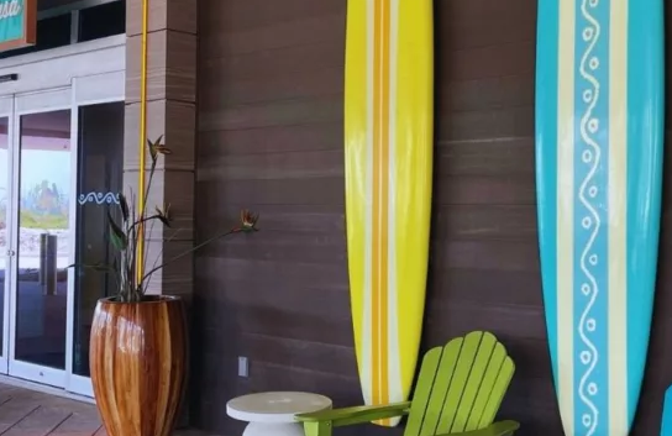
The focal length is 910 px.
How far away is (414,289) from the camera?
4.03m

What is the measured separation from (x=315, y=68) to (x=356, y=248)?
956mm

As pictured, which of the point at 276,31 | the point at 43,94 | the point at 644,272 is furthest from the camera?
the point at 43,94

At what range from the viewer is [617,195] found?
334 centimetres

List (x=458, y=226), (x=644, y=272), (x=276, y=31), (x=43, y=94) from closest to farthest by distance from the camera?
(x=644, y=272)
(x=458, y=226)
(x=276, y=31)
(x=43, y=94)

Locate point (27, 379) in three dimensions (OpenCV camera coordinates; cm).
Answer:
(-207, 108, 613)

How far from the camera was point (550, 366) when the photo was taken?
365 centimetres

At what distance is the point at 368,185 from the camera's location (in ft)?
13.7

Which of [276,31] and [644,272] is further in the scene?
[276,31]

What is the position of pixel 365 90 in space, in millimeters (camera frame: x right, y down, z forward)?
(135, -594, 4207)

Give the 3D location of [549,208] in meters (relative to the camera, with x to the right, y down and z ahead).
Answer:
(0.83, -0.04, 3.55)

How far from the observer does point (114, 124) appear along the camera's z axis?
5.57 m

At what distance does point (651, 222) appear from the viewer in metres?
3.28

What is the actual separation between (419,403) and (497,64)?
1.44 metres

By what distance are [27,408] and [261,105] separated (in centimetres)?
237

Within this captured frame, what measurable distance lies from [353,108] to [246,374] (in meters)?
1.57

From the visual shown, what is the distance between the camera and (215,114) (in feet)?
16.4

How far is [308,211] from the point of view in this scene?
456 centimetres

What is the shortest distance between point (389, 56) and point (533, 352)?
4.76 feet

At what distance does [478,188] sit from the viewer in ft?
12.7

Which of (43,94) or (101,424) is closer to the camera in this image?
(101,424)

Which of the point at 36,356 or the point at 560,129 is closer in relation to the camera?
the point at 560,129

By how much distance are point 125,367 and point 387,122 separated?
67.9 inches
